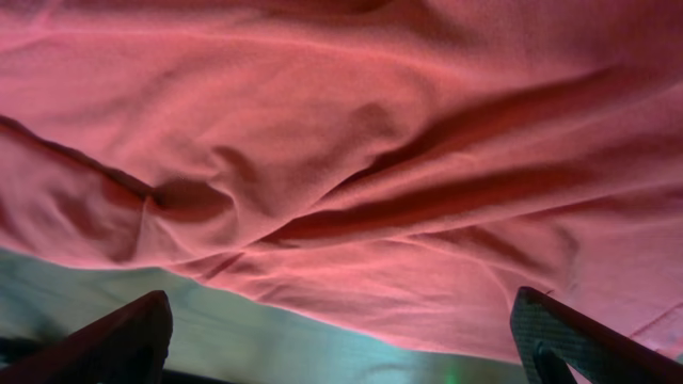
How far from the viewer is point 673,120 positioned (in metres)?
0.14

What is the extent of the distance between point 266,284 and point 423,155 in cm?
16.5

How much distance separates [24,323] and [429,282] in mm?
527

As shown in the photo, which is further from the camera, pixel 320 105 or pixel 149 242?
pixel 149 242

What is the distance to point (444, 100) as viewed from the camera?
156 mm

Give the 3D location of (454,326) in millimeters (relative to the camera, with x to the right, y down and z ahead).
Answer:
(83, 98, 248)

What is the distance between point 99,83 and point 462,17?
191mm

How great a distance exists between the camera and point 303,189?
19.9 centimetres

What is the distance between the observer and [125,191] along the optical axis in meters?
0.23

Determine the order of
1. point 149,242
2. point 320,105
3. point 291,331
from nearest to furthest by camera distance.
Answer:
point 320,105 < point 149,242 < point 291,331

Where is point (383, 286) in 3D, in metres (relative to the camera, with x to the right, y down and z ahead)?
(0.031, 0.066, 0.240)

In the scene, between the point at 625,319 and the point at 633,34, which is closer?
the point at 633,34

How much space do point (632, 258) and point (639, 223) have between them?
0.03 m

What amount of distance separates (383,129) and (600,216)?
0.12 metres

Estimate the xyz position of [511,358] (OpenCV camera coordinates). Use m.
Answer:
(0.129, 0.126, 0.256)

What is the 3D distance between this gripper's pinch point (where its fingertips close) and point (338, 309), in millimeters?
182

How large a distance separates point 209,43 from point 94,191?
14.3 centimetres

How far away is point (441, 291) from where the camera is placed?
23.0 cm

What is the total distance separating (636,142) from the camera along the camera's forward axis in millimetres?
147

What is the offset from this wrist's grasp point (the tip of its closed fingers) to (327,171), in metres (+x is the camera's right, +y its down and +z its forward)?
(-0.006, -0.045, 0.096)

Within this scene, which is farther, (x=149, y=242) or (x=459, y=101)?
(x=149, y=242)

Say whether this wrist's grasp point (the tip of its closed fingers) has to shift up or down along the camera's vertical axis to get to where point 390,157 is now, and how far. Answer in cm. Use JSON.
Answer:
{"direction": "up", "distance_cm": 5.2}

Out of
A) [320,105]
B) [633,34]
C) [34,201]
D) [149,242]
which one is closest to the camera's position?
[633,34]

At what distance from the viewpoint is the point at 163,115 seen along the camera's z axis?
0.20 metres

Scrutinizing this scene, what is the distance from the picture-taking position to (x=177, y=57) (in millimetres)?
172

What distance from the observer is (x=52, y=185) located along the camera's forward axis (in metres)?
0.24

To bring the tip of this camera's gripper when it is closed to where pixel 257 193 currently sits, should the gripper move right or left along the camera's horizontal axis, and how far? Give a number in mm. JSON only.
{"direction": "left", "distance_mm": 46}
